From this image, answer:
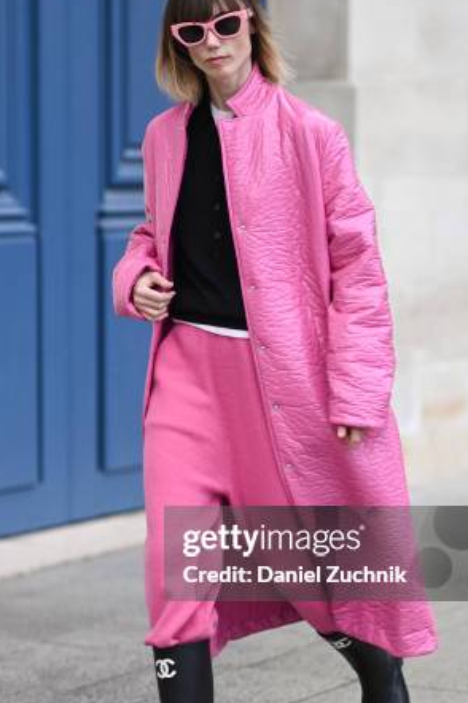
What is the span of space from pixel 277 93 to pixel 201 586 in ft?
3.85

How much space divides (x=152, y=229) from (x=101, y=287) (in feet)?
15.1

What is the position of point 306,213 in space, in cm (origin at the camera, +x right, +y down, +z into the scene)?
(17, -32, 707)

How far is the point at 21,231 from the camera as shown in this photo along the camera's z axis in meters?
11.4

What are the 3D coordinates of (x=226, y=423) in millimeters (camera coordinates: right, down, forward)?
(-17, 171, 7196)

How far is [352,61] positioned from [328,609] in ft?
18.9

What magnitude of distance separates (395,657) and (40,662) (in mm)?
1870

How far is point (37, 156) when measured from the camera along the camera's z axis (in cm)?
1145

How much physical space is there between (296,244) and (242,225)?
140 mm

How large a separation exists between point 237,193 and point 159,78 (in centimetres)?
43

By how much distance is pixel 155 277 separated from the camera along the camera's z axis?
712 cm

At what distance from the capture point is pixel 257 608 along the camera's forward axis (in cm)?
748

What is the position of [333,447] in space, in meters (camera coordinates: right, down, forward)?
(0.23, 0.23, 7.16)

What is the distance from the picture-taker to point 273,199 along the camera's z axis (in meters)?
7.03

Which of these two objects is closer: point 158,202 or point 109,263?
point 158,202

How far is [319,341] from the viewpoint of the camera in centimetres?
711

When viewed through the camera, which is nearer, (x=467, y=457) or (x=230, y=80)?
(x=230, y=80)

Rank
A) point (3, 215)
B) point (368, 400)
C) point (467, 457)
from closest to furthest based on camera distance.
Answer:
point (368, 400)
point (3, 215)
point (467, 457)

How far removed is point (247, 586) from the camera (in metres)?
7.42

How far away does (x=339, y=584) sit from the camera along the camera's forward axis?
7348 mm

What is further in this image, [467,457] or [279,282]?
[467,457]

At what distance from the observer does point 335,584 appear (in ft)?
24.1

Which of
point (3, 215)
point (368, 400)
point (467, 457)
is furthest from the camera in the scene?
point (467, 457)
